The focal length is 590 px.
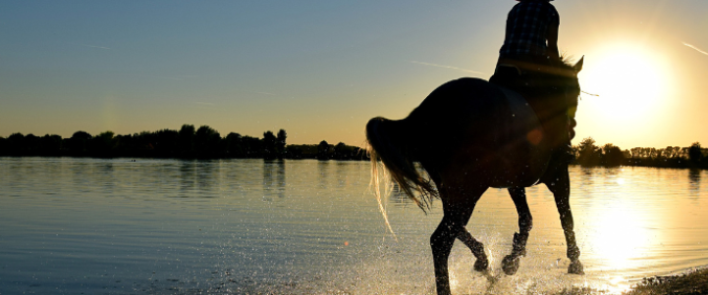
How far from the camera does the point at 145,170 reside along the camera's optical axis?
54.4 m

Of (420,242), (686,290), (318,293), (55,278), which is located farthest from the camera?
(420,242)

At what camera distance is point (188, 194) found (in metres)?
24.4

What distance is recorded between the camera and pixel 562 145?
6919 millimetres

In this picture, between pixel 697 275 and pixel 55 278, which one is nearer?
pixel 697 275

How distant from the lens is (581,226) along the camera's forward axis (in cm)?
1337

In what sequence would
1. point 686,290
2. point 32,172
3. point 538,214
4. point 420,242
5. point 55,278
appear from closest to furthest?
point 686,290, point 55,278, point 420,242, point 538,214, point 32,172

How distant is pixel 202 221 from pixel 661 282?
1122cm

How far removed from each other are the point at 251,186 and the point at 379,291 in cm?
2493

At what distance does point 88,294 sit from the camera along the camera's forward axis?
7.14 metres

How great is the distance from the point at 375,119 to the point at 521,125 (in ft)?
5.11

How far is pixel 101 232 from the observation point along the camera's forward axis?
1291cm

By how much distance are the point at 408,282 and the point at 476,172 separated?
2246mm

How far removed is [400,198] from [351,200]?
2.48m

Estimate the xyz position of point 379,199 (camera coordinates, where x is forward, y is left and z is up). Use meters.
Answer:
(6.39, -0.29, -0.56)

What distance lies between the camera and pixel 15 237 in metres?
12.3

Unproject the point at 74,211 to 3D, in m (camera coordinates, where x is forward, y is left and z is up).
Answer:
(17.41, 7.62, -1.73)

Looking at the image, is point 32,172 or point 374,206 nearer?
point 374,206

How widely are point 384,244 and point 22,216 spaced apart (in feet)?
34.0

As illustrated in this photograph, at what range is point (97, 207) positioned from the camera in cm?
1854

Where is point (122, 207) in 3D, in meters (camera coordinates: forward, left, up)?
(18.47, 6.76, -1.74)

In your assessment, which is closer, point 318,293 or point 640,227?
point 318,293

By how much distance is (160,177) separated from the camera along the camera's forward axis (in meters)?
39.0
